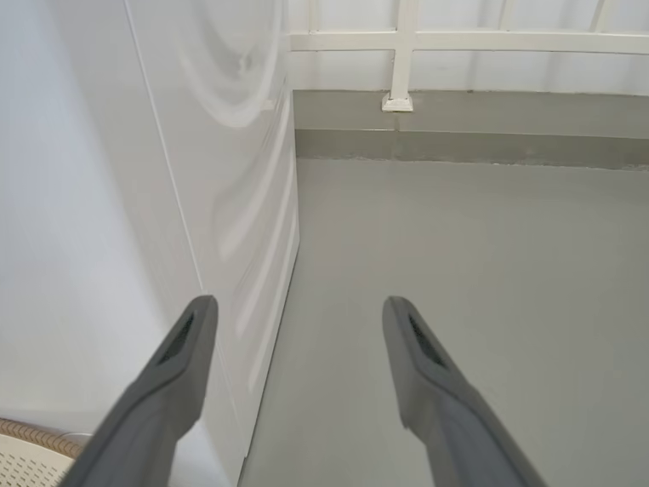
**Identify whichever of the spot at (473, 62) and the spot at (389, 430) lies farther from the camera.**
The spot at (473, 62).

**Identify whichever of the spot at (412, 453) and the spot at (367, 55) lies farther from the camera.**
The spot at (367, 55).

**Identify whichever of the spot at (514, 323) and the spot at (241, 295) lies farther from the camera.**
The spot at (514, 323).

**what is distance of the spot at (439, 283) to the camera
Use millimeters. Roughly is fine. Say it as you would aloud.**
Six hundred sixty-one millimetres.

**Now find how far the spot at (439, 283) is from the spot at (367, 55). Use millimeters. Roughly is fine. Say it as you would aloud.**
Five hundred eighty-three millimetres.

